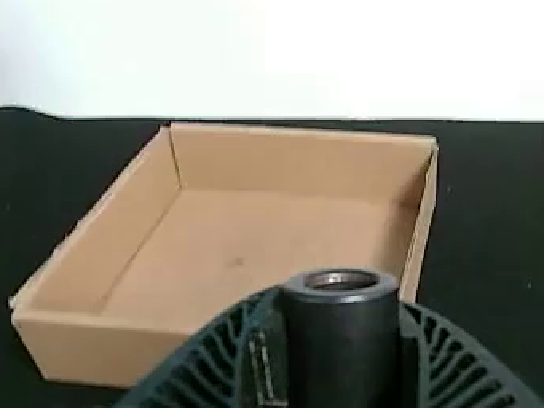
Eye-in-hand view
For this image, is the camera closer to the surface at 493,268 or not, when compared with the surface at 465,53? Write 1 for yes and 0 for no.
1
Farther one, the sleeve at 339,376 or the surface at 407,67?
the surface at 407,67
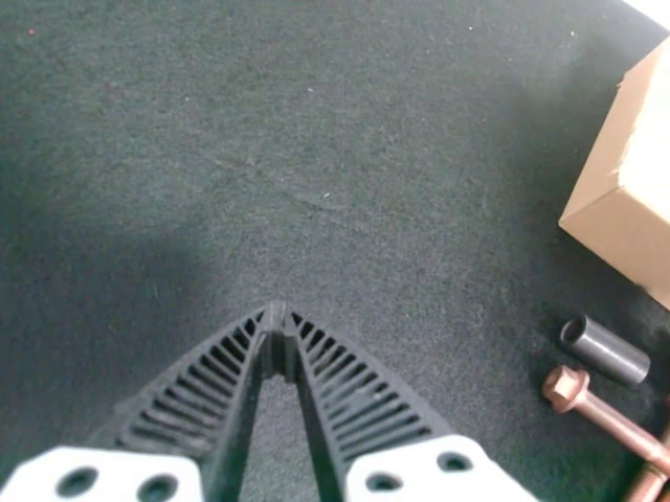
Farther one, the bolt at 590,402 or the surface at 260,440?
the bolt at 590,402
